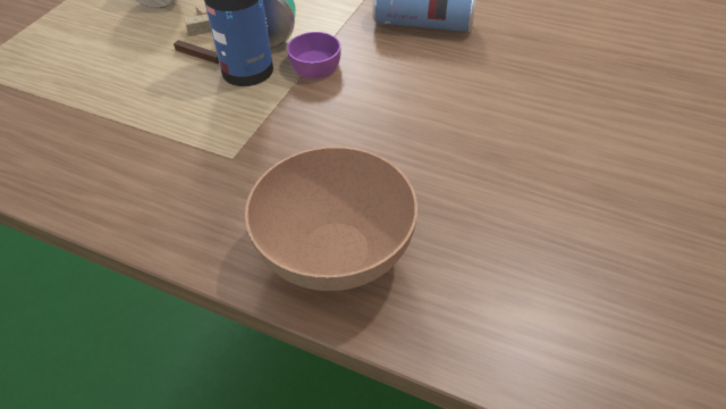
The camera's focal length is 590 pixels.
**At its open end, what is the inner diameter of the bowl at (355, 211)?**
14.5 centimetres

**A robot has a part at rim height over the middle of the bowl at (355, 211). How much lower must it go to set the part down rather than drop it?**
6.3 centimetres

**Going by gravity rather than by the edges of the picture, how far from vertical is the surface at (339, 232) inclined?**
90 deg

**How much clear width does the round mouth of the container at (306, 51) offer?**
6.3 centimetres

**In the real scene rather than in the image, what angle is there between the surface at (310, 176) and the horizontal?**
64 deg

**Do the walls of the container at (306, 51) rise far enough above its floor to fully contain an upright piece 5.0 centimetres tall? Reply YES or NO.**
NO

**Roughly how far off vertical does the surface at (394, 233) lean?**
43 deg

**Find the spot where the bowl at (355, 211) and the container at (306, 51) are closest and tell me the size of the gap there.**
19.2 centimetres

